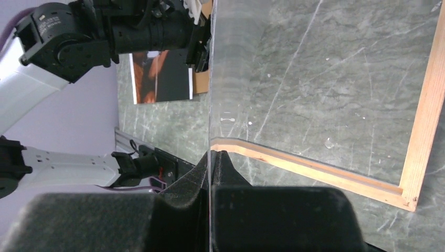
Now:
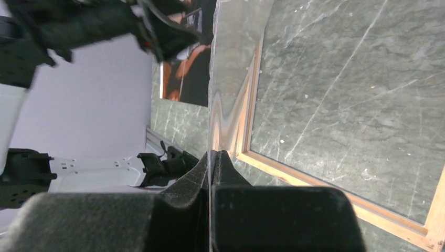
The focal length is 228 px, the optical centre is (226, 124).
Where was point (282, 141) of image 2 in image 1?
[250, 123]
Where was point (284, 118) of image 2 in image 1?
[250, 100]
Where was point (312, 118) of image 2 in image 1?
[276, 96]
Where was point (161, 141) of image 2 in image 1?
[131, 140]
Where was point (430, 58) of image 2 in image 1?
[373, 26]
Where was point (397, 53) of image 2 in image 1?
[345, 24]
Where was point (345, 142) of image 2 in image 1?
[307, 115]
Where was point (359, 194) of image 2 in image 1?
[325, 162]
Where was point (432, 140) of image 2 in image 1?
[381, 102]
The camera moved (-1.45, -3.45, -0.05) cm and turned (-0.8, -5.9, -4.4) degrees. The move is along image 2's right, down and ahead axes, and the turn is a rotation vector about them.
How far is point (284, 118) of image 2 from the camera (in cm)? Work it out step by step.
Same point in image 1: (250, 100)
Lens distortion: small
With the camera's turn undone = (250, 100) rotated by (0.8, 5.9, 4.4) degrees = (276, 99)
Shift in y = 99 − 118 = -19 px
Pixels from centre = 99 − 124 = -25 px
Depth = (focal length × move down − pixels from centre × move ahead) ÷ shift = (228 × (-3.45) − (-25) × (-0.05)) ÷ (-19) = (-786.6 − 1.25) ÷ (-19) = -787.85 ÷ (-19) = 41.5 cm
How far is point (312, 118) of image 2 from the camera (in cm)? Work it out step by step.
Same point in image 1: (276, 96)
Lens distortion: small
With the camera's turn undone = (276, 96) rotated by (0.8, 5.9, 4.4) degrees = (304, 97)
Shift in y = 97 − 118 = -21 px
Pixels from centre = 97 − 124 = -27 px
Depth = (focal length × move down − pixels from centre × move ahead) ÷ shift = (228 × (-3.45) − (-27) × (-0.05)) ÷ (-21) = (-786.6 − 1.35) ÷ (-21) = -787.95 ÷ (-21) = 37.5 cm
